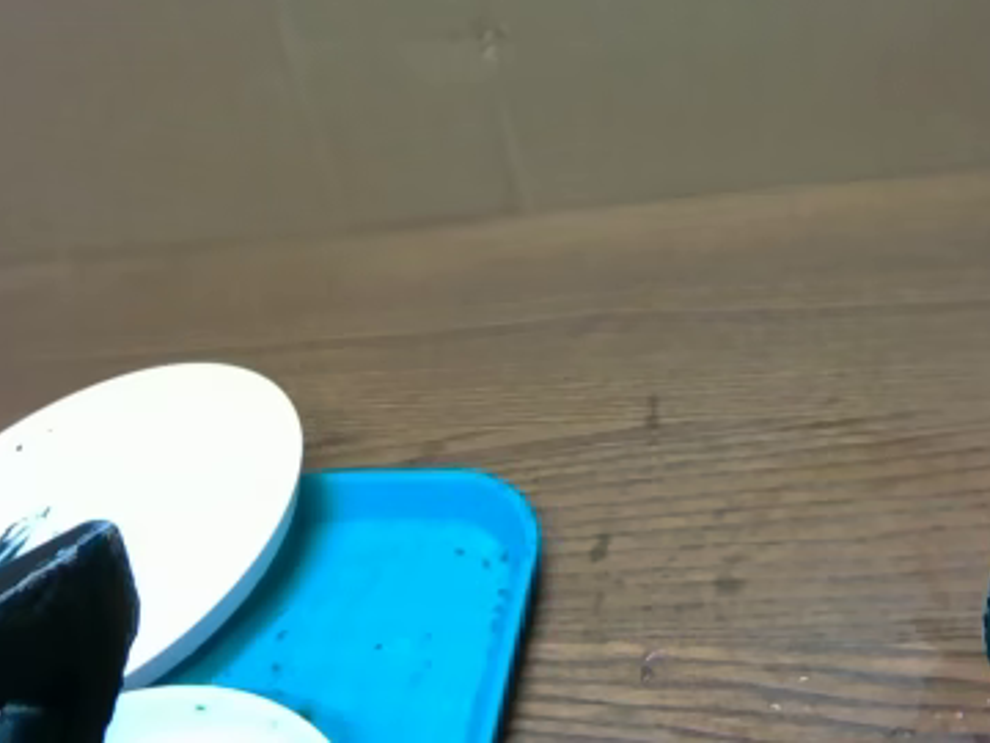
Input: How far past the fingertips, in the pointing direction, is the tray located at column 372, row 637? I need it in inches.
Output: 6.3 in.
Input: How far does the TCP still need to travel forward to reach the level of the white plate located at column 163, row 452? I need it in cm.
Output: 26.7 cm.
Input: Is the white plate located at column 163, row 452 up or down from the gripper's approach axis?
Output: Down.
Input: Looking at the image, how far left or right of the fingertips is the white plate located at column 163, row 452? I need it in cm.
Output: Left 18.7 cm.
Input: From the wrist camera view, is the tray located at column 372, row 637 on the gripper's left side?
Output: Yes.
